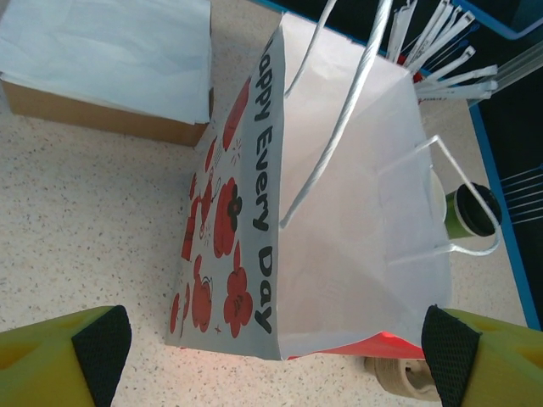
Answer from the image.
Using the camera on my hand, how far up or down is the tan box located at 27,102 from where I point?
up: 1.2 cm
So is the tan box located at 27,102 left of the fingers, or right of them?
left
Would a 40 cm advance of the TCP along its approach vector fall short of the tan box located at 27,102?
no
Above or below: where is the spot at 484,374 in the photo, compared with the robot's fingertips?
below
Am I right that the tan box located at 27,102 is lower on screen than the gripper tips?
no
